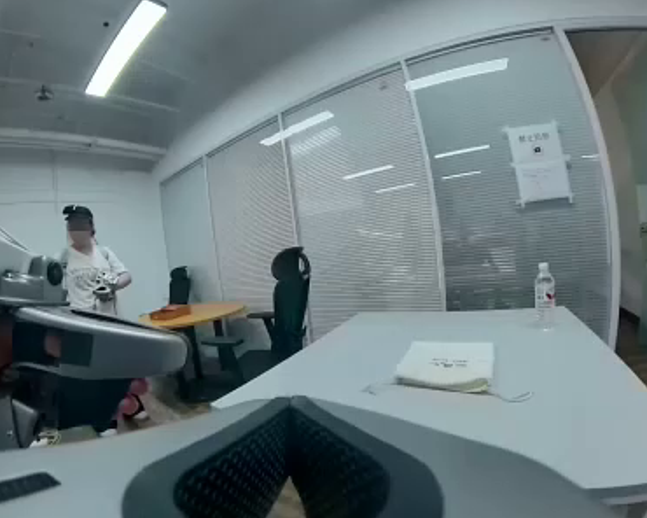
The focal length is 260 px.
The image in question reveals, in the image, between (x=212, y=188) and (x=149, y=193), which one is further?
(x=149, y=193)

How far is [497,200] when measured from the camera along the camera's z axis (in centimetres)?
151.8

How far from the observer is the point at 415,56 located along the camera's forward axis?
1621 mm

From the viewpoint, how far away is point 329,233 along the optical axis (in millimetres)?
2136

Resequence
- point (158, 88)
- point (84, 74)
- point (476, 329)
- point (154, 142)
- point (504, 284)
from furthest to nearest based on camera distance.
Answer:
point (154, 142), point (158, 88), point (84, 74), point (504, 284), point (476, 329)

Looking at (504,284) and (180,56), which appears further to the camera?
(180,56)

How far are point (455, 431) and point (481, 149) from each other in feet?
5.51

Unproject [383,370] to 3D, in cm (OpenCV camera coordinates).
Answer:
(17.8, 31.8, 72.5)

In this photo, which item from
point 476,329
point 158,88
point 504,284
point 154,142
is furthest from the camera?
point 154,142

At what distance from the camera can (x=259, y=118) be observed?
2.35 metres

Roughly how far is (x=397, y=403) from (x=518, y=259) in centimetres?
144.0

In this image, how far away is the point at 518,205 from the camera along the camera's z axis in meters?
1.46

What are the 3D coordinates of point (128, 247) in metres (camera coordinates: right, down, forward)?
(-2.569, -0.179, 2.974)

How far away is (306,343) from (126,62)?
115.17 inches

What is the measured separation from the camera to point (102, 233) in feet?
8.91

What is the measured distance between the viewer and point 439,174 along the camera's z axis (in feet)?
5.51

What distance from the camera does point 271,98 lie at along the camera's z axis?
89.65 inches

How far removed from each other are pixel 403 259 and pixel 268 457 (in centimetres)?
187.2

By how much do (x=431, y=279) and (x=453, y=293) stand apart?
178 millimetres

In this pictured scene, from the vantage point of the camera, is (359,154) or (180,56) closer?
(359,154)

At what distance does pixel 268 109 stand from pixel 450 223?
1887 millimetres

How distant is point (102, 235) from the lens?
2718mm

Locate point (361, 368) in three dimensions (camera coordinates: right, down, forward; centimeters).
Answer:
(11.7, 32.5, 75.6)
